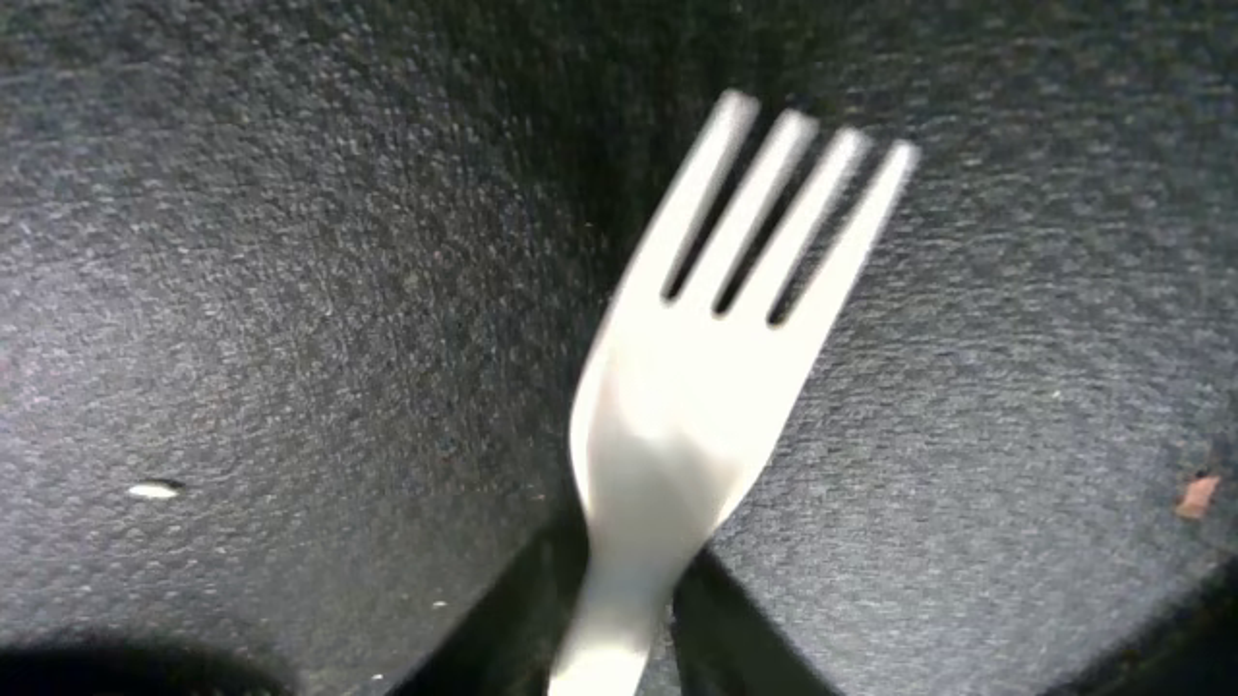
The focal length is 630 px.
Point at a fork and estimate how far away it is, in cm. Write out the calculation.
Location: (693, 376)
Opposite edges: (590, 350), (776, 442)
Apparent span = √((776 − 590)² + (442 − 350)²) = 208 px
Actual span ≈ 2.7 cm
Depth = focal length × actual span / apparent span = 630 × 2.7 / 208 = 8.2 cm
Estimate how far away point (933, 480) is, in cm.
8.7
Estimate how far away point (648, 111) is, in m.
0.067
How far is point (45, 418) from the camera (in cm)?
8.7
